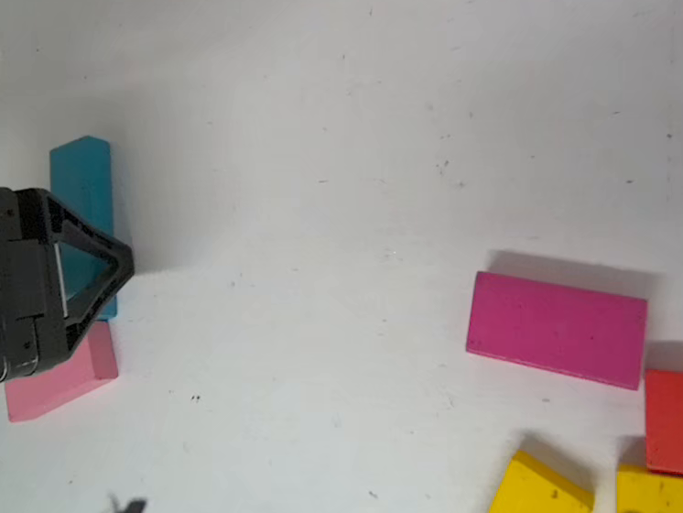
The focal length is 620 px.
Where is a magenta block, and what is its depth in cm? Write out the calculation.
Location: (551, 327)
Opposite edges: (471, 315), (643, 345)
Span in the image = sqrt((643 - 471)^2 + (345 - 315)^2) = 175 px
True span: about 5.8 cm
Depth = focal length * true span / span in the image = 620 * 5.8 / 175 = 20.5 cm
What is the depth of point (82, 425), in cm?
30.4
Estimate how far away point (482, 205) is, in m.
0.25
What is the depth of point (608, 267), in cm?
22.8
